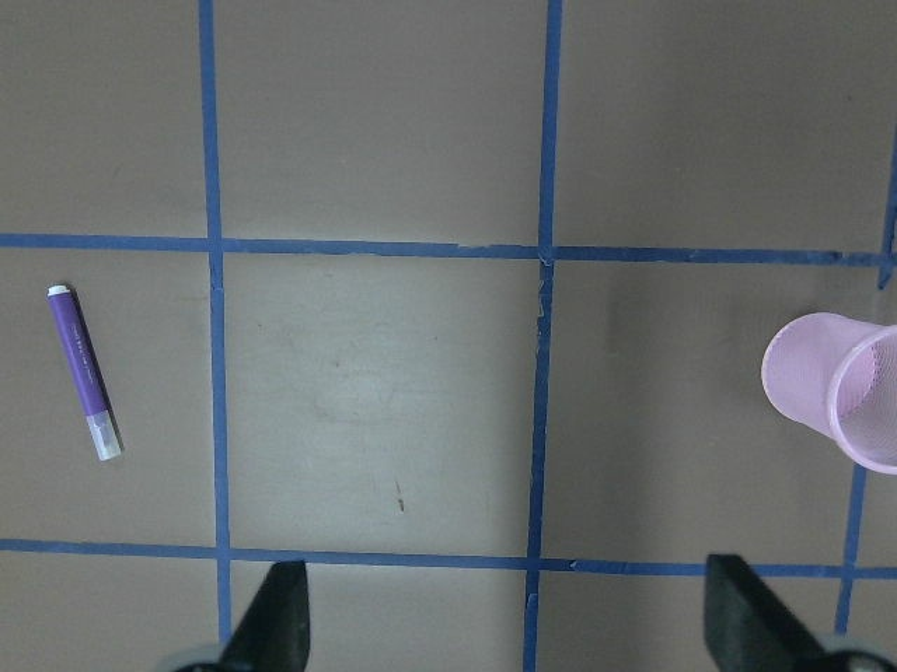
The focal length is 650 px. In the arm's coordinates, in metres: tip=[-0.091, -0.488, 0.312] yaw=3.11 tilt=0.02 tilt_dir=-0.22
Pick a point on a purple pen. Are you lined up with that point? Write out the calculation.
Purple pen: at (73, 332)
Spot straight below the gripper: (482, 368)
Gap right in the picture ≈ -0.300 m
Gap up in the picture ≈ 0.033 m
Picture right, in the arm's axes = (cos(yaw), sin(yaw)) = (cos(3.11), sin(3.11)) = (-1.000, 0.032)
Picture up, in the arm's axes = (-sin(yaw), cos(yaw)) = (-0.032, -1.000)
Move = gap right × picture right + gap up × picture up = -0.300 × (-1.000, 0.032) + 0.033 × (-0.032, -1.000) = (0.299, -0.043) m
New position = tip + move = (-0.091, -0.488) + (0.299, -0.043) = (0.208, -0.531) m
Distance to move = √(0.299² + (-0.043)²) = 0.302 m
Lined up (within 0.02 m)? 0.302 ≥ 0.02, so no
